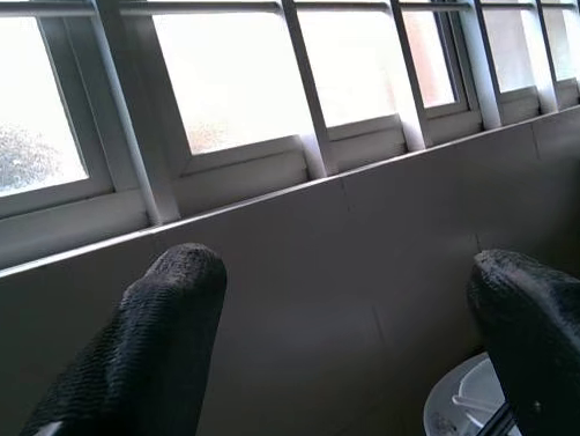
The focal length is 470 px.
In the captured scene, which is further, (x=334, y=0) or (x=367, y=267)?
(x=334, y=0)

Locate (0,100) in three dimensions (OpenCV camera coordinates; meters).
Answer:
(-0.239, -0.098, 0.399)

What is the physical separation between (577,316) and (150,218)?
40.9 cm

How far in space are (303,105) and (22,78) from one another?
26.8 centimetres

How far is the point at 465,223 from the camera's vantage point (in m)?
0.575

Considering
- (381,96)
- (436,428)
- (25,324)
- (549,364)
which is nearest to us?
(549,364)

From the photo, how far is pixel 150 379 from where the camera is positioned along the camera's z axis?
0.063 m

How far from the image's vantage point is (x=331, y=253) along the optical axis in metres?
0.454

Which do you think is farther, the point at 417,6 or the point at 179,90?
the point at 417,6

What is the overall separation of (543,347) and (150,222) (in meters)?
0.408

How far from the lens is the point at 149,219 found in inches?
17.30

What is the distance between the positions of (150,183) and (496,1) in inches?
28.64

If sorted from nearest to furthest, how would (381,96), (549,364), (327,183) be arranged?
1. (549,364)
2. (327,183)
3. (381,96)

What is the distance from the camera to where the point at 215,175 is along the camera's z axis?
484mm

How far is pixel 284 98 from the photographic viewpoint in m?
0.549

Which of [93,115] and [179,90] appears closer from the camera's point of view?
[93,115]

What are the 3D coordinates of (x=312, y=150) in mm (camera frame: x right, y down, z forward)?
(25, -76, 536)

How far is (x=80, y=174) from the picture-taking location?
425 millimetres

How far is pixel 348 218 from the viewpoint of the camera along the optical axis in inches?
18.46

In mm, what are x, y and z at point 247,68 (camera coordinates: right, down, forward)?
(-47, -167, 527)

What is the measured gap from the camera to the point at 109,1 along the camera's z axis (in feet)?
1.354

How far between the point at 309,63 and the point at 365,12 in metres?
0.151

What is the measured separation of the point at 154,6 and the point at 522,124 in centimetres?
52.9
